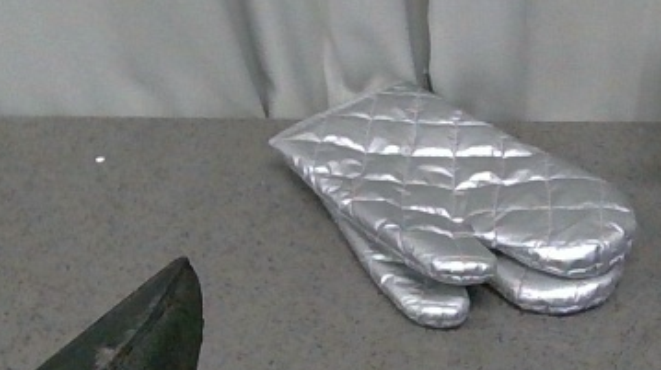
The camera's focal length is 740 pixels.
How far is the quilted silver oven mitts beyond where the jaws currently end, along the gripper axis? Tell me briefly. 35.9 centimeters from the fingertips.
